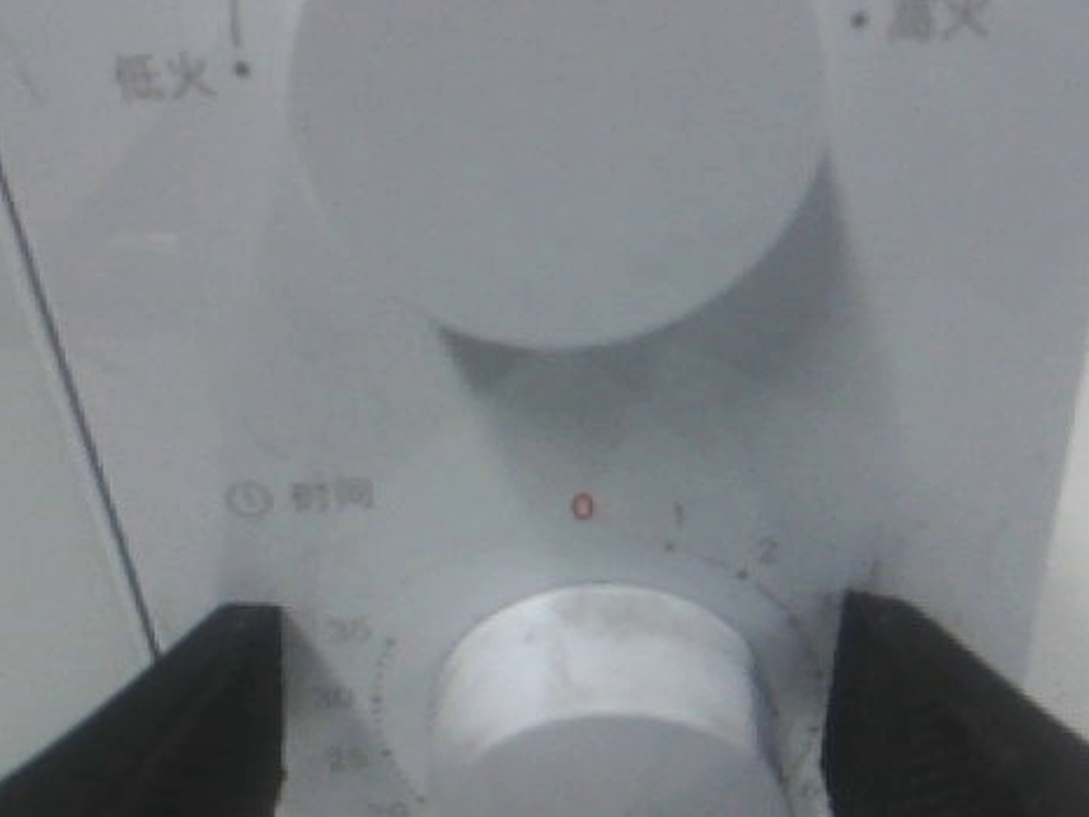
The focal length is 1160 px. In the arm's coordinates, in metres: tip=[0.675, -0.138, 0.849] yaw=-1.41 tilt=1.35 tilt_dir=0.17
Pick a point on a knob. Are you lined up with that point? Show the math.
Knob: pixel (610, 811)
Spot straight below the gripper: (556, 684)
Offset right in the picture ~ 0.005 m
Offset up in the picture ~ -0.012 m
Picture right, in the arm's axes = (cos(yaw), sin(yaw)) = (cos(-1.41), sin(-1.41)) = (0.160, -0.987)
Picture up, in the arm's axes = (-sin(yaw), cos(yaw)) = (0.987, 0.160)
Move = offset right * picture right + offset up * picture up = 0.005 * (0.160, -0.987) + (-0.012) * (0.987, 0.160) = (-0.011, -0.007) m
Goal = tip + move = (0.675, -0.138) + (-0.011, -0.007) = (0.664, -0.145) m
Distance to move = sqrt((-0.011)**2 + (-0.007)**2) = 0.013 m
Lined up (within 0.02 m)? 0.013 < 0.02, so yes
